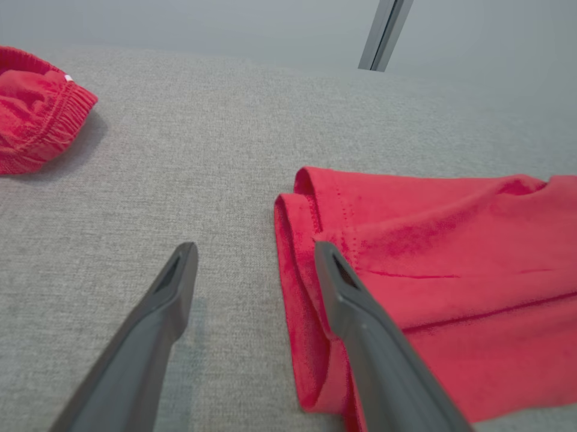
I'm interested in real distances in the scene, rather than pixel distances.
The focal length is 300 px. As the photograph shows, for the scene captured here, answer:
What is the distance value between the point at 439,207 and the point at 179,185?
136mm

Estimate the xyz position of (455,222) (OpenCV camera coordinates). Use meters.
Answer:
(0.083, 0.003, 0.154)

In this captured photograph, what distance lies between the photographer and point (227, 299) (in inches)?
4.95

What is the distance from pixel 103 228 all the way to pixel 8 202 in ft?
0.18

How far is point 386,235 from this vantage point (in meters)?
0.13

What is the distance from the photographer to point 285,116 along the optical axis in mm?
225

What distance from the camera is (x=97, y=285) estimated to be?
119 millimetres

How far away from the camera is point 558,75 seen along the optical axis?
2.209 feet

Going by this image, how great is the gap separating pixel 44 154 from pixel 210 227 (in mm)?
93

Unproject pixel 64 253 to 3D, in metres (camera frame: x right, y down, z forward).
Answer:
(-0.101, 0.017, 0.124)

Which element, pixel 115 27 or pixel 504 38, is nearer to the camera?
pixel 115 27

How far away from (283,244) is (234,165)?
0.06 metres

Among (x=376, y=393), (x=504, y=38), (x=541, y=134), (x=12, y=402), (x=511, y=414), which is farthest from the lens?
(x=504, y=38)

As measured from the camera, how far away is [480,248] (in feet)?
0.49

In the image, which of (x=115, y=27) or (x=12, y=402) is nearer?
(x=12, y=402)

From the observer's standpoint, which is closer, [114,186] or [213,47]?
[114,186]

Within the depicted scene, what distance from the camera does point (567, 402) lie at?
12.3 cm

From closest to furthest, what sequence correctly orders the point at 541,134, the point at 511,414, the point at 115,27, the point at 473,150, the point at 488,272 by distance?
the point at 511,414
the point at 488,272
the point at 473,150
the point at 541,134
the point at 115,27

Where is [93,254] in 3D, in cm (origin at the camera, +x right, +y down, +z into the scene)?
(-8.9, 1.8, 12.7)

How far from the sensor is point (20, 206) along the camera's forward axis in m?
0.14

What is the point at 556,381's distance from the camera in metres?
0.12

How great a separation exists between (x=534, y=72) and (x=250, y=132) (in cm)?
77.1

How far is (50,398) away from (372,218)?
143 mm
